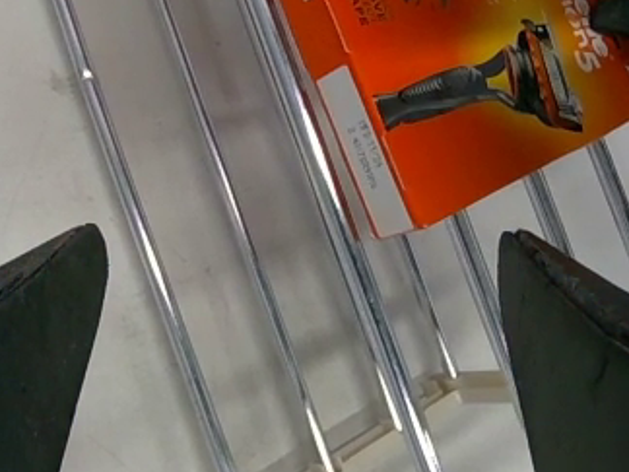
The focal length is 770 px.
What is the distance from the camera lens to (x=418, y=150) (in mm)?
267

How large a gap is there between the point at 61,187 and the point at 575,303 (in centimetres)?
35.5

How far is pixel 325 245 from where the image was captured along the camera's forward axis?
1.658 ft

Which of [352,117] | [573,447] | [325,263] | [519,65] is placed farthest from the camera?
[325,263]

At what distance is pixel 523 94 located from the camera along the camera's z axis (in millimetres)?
305

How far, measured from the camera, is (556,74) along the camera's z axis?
1.054ft

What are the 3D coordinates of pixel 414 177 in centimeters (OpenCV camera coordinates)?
(3.5, -2.0, 26.3)

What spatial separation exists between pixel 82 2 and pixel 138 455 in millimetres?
255

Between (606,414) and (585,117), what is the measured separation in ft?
0.85

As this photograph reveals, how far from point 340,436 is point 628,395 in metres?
0.41

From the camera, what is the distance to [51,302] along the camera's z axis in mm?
123

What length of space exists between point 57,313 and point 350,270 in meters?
0.17

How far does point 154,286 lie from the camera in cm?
43.2

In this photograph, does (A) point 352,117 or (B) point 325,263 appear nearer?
(A) point 352,117

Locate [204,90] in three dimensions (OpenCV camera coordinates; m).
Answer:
(-0.069, -0.092, 0.474)

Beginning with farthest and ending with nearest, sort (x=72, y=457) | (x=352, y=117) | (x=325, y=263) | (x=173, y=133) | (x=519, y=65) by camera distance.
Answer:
(x=325, y=263) > (x=173, y=133) > (x=72, y=457) > (x=519, y=65) > (x=352, y=117)

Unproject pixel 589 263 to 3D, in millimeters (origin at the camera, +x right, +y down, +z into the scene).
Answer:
(238, 23, 662)

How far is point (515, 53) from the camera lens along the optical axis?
0.31 m

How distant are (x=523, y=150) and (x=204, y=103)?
0.23 m

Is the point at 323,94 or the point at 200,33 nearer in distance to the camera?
the point at 323,94

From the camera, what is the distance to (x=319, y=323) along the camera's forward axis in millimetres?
493

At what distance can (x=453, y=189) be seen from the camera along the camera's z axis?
0.895 feet
